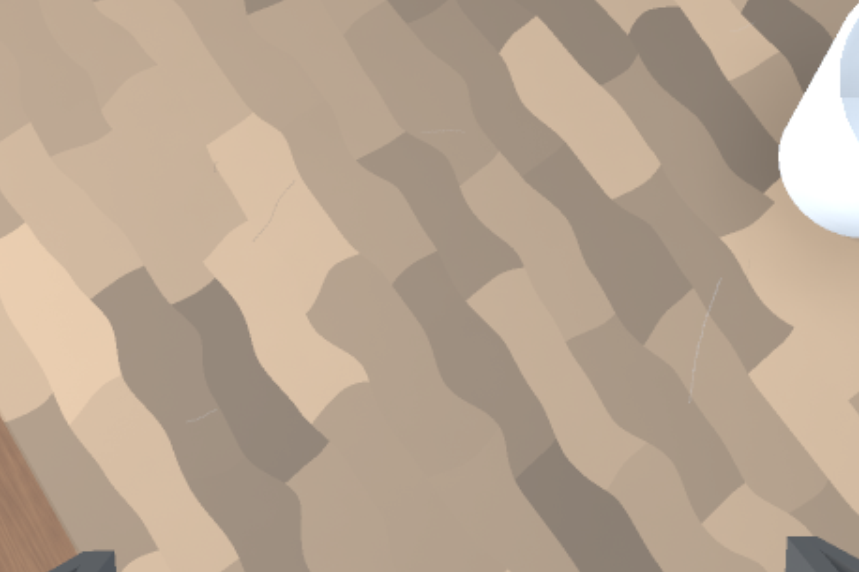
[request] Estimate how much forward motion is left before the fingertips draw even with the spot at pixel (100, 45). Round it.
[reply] Counting only the direction the gripper points, the spot at pixel (100, 45) is ahead of the jaw tips by 0.25 m.
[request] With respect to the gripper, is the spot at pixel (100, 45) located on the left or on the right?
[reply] The spot at pixel (100, 45) is positioned to the gripper's left.
